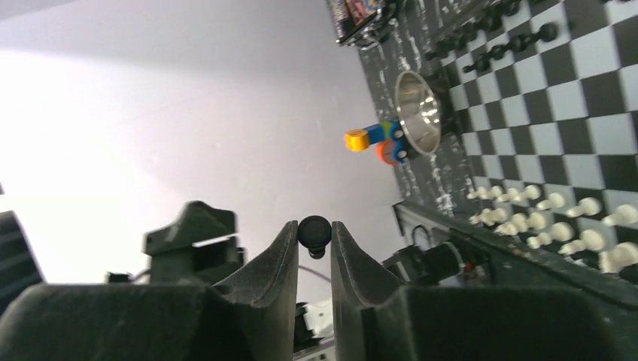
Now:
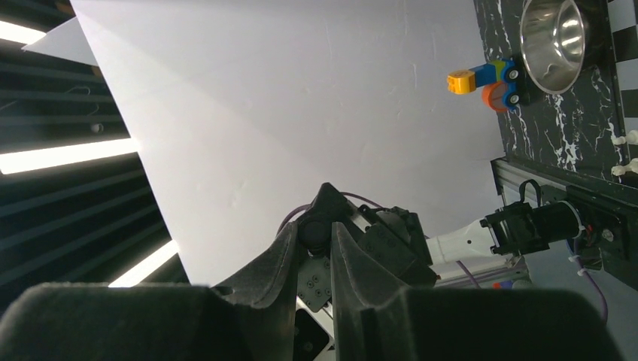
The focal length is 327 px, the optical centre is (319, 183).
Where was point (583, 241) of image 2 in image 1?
[466, 276]
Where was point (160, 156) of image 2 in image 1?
[48, 219]
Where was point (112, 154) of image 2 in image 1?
out of view
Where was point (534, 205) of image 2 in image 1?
[425, 247]
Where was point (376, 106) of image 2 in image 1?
[285, 160]
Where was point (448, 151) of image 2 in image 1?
[354, 199]
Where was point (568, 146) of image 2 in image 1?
[445, 195]
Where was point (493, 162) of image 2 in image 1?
[394, 206]
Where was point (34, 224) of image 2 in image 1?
out of view
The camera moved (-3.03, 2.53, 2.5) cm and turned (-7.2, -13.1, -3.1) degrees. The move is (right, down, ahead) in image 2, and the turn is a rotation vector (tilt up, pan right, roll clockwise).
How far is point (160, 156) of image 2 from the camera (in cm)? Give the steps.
In image 1: (48, 219)
Lens distortion: small
With the camera's turn undone = (48, 219) rotated by (7.2, 13.1, 3.1) degrees = (156, 165)
Parallax in y = 165 - 156 = 9 px, too small to triangulate
Depth ≈ 92.4 cm
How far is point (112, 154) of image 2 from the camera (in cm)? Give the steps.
In image 1: out of view, so can't triangulate
Depth ≈ 220.4 cm
